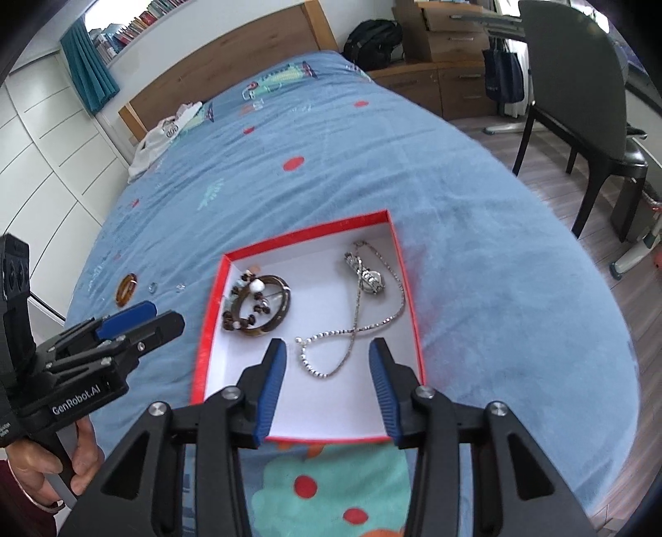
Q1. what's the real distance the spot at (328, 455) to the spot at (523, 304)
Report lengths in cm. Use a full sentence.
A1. As the crow flies, the spot at (328, 455) to the spot at (523, 304) is 21.3 centimetres.

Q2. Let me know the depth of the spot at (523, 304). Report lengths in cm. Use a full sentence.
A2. The spot at (523, 304) has a depth from the camera of 17.7 centimetres.

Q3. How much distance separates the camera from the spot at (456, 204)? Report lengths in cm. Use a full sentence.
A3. Along the camera's viewing axis, the spot at (456, 204) is 26.2 centimetres out.

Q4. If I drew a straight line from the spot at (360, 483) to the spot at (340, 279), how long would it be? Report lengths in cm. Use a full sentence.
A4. The distance separating the spot at (360, 483) and the spot at (340, 279) is roughly 19.6 centimetres.

